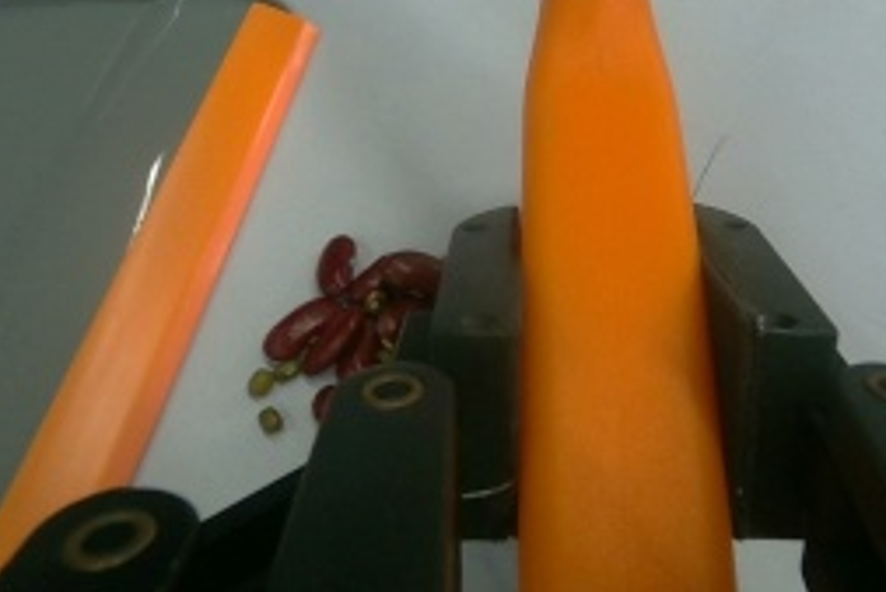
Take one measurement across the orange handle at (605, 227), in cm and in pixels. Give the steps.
Actual span ~ 2.1 cm
Endpoints: (523, 227), (695, 227)
Span in the image = 695 - 523 = 172 px
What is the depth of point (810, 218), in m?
0.179
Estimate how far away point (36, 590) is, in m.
0.052
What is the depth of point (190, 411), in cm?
14.4
